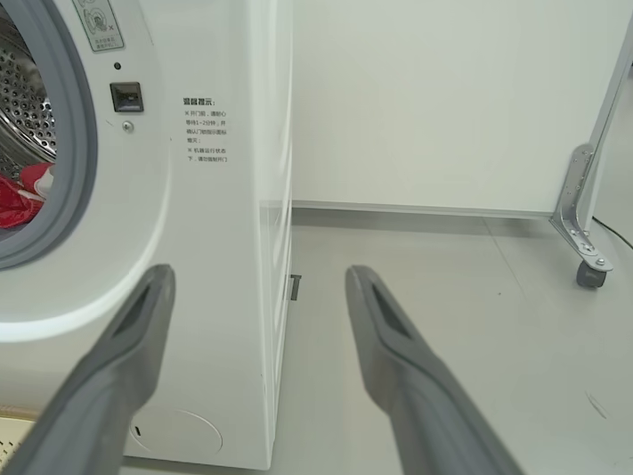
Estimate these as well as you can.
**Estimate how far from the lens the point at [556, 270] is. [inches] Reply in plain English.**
The point at [556, 270] is at a depth of 35.8 in.

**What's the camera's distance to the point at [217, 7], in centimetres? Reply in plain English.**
The camera is separated from the point at [217, 7] by 24.8 cm.

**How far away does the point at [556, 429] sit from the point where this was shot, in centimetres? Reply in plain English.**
The camera is separated from the point at [556, 429] by 58.5 cm.

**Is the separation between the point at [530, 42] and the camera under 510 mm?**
no

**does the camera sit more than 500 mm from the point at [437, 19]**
yes

